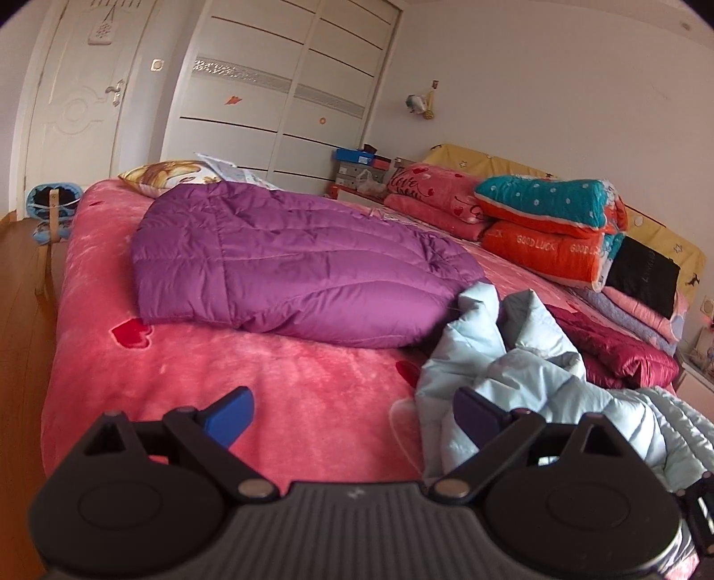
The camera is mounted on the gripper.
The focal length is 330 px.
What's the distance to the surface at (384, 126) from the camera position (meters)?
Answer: Roughly 2.32 m.
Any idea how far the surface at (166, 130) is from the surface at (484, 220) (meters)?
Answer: Roughly 1.81 m.
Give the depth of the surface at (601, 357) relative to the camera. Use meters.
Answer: Roughly 0.44 m.
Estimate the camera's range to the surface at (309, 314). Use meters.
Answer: Roughly 0.28 m.
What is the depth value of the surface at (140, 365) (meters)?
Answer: Roughly 0.21 m.
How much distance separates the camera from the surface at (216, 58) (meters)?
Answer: Roughly 1.42 m.
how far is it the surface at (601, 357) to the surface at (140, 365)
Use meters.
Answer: Roughly 0.61 m.
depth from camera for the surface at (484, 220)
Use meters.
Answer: Roughly 1.43 m.
